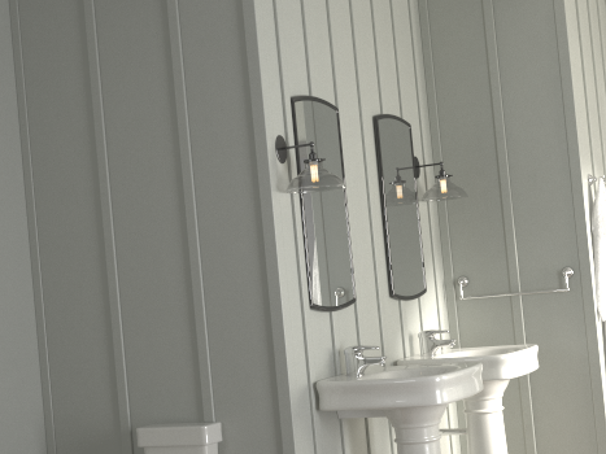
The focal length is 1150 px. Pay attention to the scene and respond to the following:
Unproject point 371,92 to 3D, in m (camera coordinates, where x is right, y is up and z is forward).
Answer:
(0.32, 0.62, 5.29)

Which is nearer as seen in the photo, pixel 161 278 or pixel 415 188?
pixel 161 278

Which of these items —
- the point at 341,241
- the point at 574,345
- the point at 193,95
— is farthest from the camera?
the point at 574,345

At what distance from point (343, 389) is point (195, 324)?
2.07 feet

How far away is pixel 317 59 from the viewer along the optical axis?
481 cm

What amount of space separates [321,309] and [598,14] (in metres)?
2.77

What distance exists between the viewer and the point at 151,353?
4.59 meters

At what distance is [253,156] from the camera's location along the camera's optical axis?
4.37 metres

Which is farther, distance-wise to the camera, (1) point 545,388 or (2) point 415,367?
(1) point 545,388

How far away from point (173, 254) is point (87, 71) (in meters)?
0.85

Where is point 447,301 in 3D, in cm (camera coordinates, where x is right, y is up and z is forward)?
(74, -38, 586)

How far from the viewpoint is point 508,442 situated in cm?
572

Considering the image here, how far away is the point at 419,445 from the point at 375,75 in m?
1.81

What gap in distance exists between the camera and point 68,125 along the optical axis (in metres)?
4.78

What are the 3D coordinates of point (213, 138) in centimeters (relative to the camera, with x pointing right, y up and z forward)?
(-34, 34, 445)

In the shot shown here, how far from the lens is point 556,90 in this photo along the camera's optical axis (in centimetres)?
562

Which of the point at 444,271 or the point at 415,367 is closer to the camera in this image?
the point at 415,367

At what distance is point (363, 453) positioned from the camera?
481cm

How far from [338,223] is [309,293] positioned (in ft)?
1.37

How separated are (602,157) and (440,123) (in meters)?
0.91

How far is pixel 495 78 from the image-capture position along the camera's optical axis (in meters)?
5.75

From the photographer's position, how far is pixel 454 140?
19.2 feet

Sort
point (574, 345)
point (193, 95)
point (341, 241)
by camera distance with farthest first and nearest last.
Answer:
point (574, 345) → point (341, 241) → point (193, 95)
